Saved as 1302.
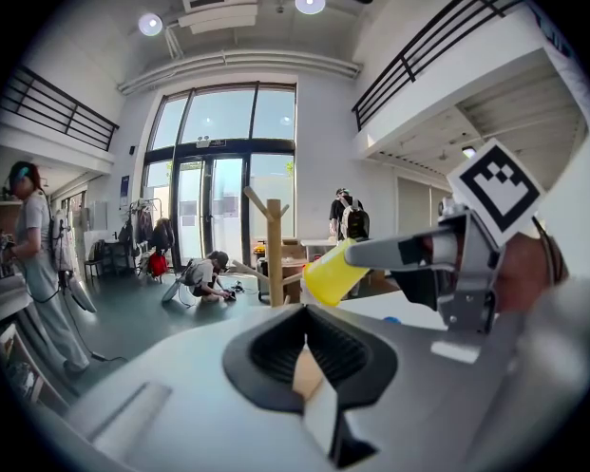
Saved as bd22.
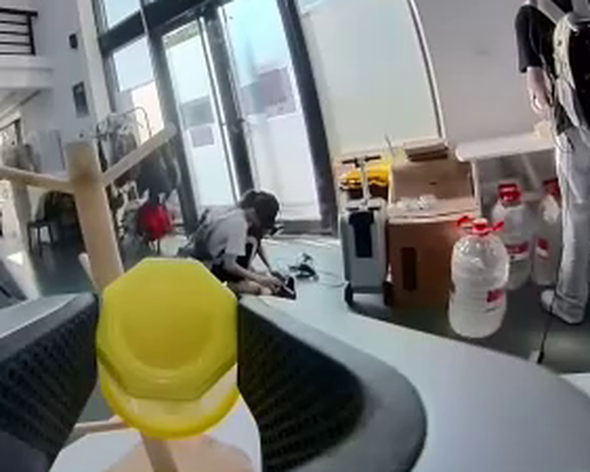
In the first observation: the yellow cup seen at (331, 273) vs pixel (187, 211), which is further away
pixel (187, 211)
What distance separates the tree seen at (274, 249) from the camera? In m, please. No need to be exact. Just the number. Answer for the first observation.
0.2
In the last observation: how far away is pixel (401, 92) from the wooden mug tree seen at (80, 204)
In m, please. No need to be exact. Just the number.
2.6
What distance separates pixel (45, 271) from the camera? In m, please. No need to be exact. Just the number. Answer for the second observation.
2.7
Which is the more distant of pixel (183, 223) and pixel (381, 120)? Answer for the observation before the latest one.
pixel (183, 223)
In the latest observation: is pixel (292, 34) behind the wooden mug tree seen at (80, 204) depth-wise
Yep
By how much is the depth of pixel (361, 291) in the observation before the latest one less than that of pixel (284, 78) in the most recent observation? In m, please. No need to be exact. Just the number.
0.4
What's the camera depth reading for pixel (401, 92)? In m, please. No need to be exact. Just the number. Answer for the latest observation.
2.4
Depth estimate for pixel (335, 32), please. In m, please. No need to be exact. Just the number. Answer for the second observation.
2.3
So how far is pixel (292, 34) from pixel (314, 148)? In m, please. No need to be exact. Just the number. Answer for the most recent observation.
1.0
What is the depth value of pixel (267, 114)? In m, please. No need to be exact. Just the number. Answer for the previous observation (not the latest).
2.5
